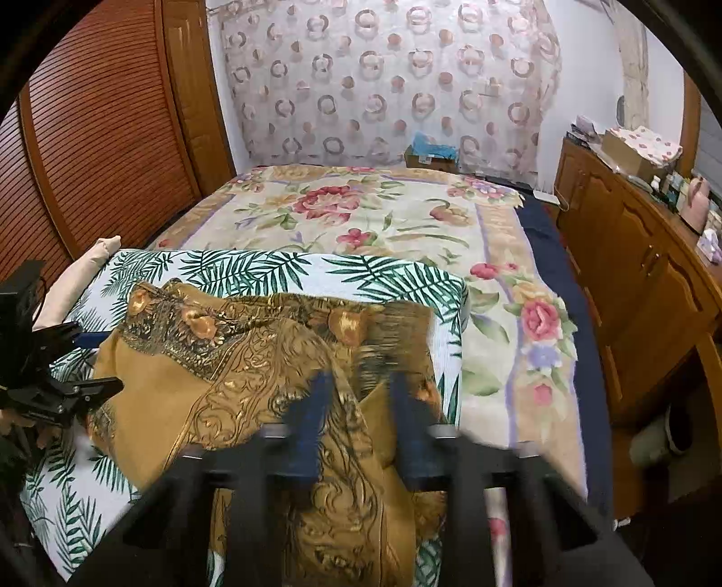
Input: Depth estimate for point (x=434, y=203), please. Give it in mm. A rough figure will do.
Output: 884 mm
Input: Nearer to camera: point (x=247, y=197), or point (x=243, y=229)?
Output: Point (x=243, y=229)
Input: What is the depth value of point (x=228, y=243)? Give it in mm. A rough figure will do.
Output: 770 mm
Input: How far does point (x=583, y=333) lie from the point of view of this shot? Give it in mm. A rough figure will do.
Output: 514 mm
